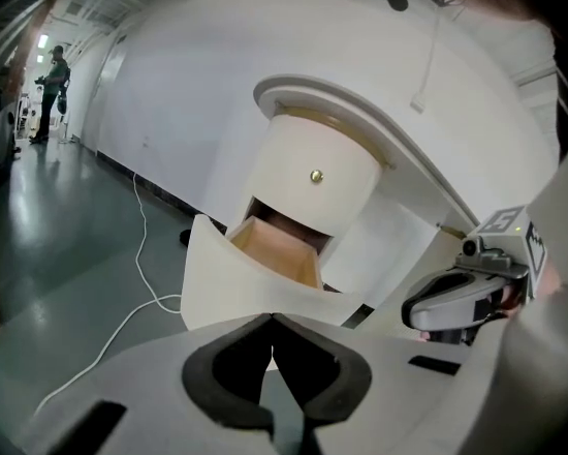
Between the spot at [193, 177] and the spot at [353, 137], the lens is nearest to the spot at [353, 137].
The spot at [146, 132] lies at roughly 973 mm from the camera.
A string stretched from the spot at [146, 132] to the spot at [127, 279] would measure 1338 mm.
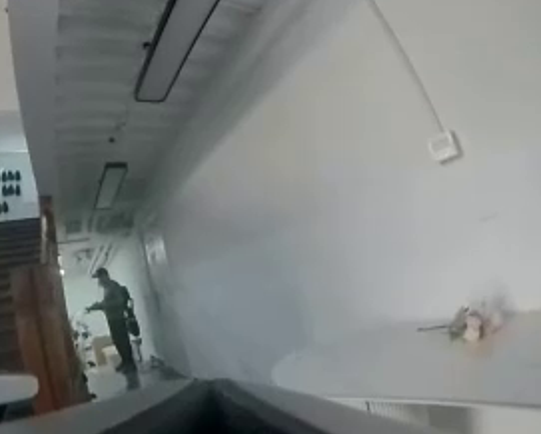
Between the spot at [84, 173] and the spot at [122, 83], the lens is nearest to the spot at [122, 83].
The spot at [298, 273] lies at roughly 1690 mm from the camera.
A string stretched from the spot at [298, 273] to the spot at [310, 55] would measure 1159 mm.
